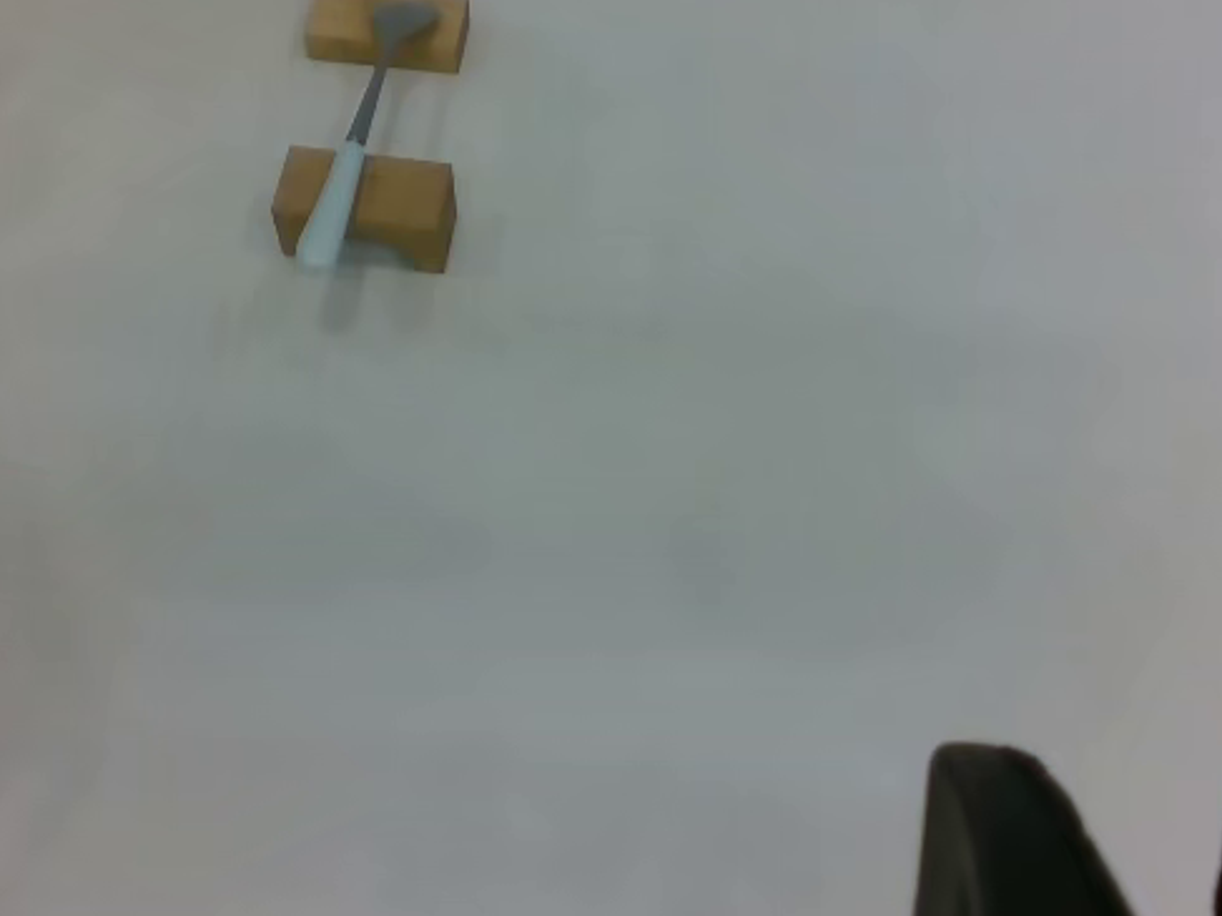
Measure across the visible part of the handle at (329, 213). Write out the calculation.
True size ≈ 4.9 cm
Opposite edges: (312, 268), (354, 141)
Size in pixels = sqrt((354 - 312)^2 + (268 - 141)^2) = 134 px
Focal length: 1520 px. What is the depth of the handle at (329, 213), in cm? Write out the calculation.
Distance = focal length * true size / size in pixels = 1520 * 4.9 / 134 = 55.6 cm
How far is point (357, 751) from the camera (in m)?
0.48
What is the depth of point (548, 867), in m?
0.46
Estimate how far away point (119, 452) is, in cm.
53.3
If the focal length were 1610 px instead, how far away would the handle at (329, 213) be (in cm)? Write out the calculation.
Distance = focal length * true size / size in pixels = 1610 * 4.9 / 134 = 58.9 cm
